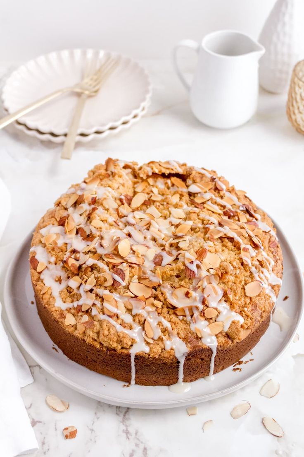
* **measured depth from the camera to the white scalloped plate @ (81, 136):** 94 centimeters
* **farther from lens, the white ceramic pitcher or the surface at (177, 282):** The white ceramic pitcher
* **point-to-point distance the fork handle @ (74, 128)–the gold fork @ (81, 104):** 5 centimeters
